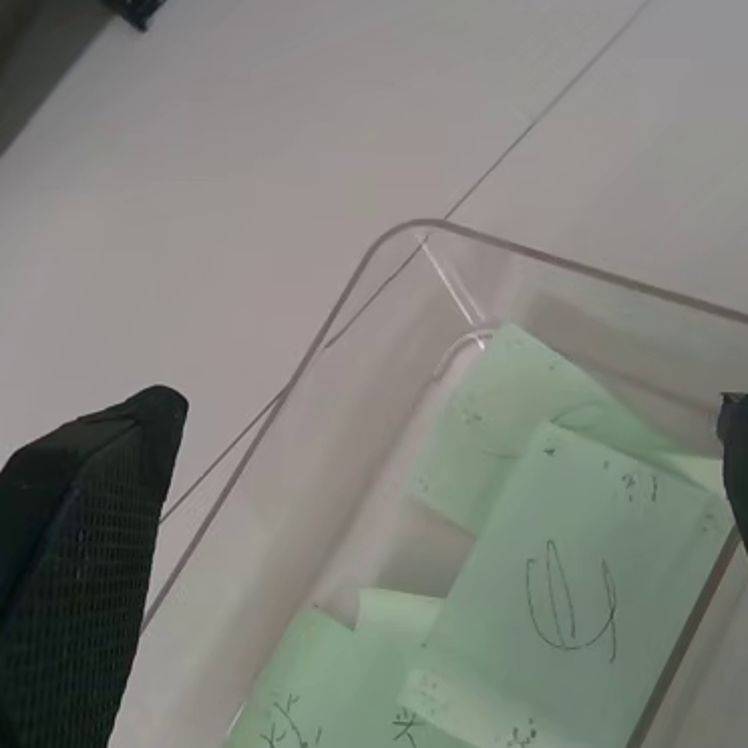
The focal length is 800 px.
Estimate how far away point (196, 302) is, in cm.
27.7
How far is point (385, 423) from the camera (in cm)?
22.9
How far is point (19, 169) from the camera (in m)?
0.358
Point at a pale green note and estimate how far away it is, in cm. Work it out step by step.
Pixel: (551, 640)
Opposite edges: (469, 561), (667, 660)
Apparent size = √((667 - 469)² + (660 - 561)²) = 221 px
True size ≈ 4.8 cm
Distance from the camera = focal length · true size / apparent size = 800 · 4.8 / 221 = 17.4 cm
